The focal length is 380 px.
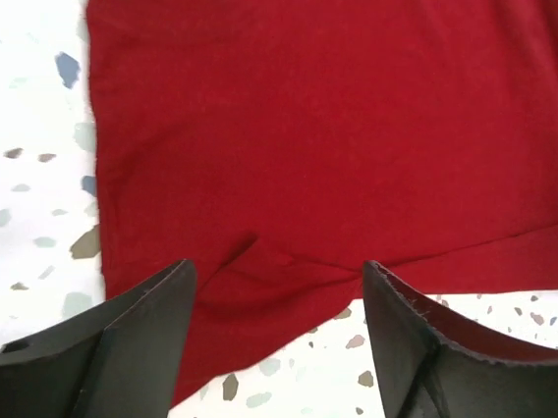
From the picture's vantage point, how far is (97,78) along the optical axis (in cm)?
24.5

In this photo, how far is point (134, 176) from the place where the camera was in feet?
0.84

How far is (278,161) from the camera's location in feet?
0.98

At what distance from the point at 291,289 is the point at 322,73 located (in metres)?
0.18

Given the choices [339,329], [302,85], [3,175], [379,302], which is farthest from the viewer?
[339,329]

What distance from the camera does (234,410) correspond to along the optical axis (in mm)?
293

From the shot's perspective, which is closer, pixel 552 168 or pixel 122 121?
pixel 122 121

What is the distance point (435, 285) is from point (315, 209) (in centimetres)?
15.5

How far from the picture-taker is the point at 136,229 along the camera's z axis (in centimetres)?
25.8

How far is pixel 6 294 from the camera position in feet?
0.76

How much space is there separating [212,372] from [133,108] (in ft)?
0.63

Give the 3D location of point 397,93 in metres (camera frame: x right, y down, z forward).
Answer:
(0.108, -0.105, 0.341)

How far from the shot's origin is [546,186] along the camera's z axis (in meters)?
0.43

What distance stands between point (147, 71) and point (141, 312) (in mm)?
207

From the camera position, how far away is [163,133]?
26.3 centimetres

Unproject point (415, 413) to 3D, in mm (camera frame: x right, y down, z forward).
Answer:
(29, 43, 79)

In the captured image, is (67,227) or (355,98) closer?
(67,227)
